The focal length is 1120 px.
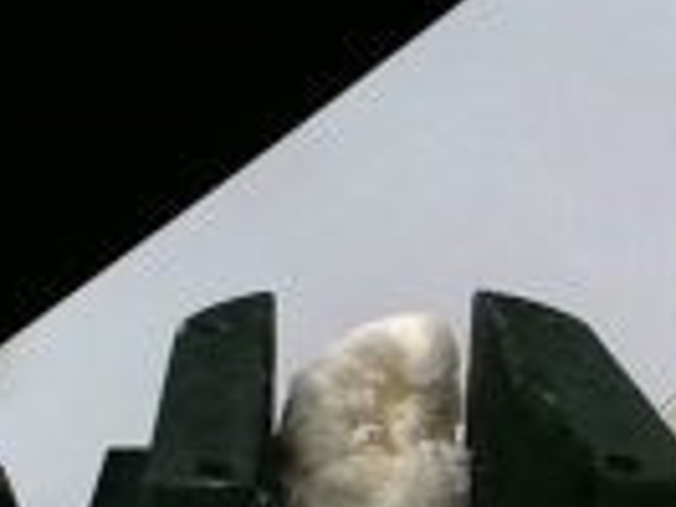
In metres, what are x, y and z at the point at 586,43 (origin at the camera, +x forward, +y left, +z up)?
(0.482, -0.104, 0.088)

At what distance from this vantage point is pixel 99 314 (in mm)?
525

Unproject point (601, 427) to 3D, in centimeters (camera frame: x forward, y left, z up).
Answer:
(7.8, -1.8, -1.2)

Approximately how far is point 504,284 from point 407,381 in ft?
0.924

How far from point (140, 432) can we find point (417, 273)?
0.395ft

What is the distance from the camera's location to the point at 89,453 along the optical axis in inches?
16.70

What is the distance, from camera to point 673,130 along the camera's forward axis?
0.390 m

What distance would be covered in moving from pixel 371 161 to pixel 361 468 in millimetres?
417

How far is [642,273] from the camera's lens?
0.336 meters

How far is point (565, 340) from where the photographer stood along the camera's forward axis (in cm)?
9.4

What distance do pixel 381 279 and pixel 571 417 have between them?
0.334 meters

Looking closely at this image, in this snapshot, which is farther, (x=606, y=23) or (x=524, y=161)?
(x=606, y=23)

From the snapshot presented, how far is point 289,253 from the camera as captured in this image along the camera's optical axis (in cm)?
47.3

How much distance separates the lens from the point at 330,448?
9.0 centimetres

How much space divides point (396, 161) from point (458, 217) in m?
0.072

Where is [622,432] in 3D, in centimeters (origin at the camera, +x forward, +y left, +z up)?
(7.8, -2.0, -1.3)

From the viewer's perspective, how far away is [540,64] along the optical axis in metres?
0.489

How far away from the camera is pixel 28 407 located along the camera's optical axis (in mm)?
487

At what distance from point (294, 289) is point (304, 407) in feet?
1.146
